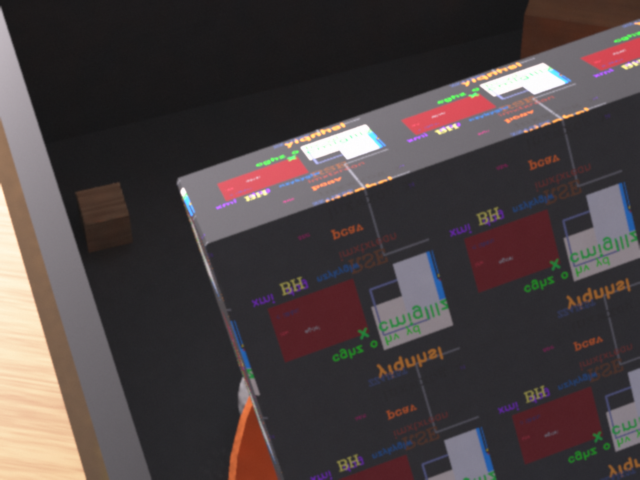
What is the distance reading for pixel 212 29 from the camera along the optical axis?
0.753 m

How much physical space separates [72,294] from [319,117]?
301mm

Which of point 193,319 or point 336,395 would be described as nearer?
point 336,395

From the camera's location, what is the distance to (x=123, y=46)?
742mm

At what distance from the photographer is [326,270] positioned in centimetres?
40.4

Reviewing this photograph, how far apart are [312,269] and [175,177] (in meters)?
0.366

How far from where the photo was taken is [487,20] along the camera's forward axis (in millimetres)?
814

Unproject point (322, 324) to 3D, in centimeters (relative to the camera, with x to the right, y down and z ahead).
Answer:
(0.1, 2.2, 40.8)

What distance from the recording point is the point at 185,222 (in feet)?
2.437

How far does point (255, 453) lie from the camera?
61.1 centimetres

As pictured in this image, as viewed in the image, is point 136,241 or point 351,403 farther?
point 136,241

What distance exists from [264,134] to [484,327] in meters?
0.375

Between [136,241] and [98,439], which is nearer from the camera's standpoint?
[98,439]

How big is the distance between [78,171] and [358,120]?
0.338 metres

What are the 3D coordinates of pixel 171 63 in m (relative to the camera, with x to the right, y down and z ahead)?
(-0.072, -0.085, 0.761)

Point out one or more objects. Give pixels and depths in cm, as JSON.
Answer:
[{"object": "block", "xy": [104, 217], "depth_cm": 71.7}]

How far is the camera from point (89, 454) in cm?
55.8

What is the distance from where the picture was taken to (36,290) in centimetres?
65.4
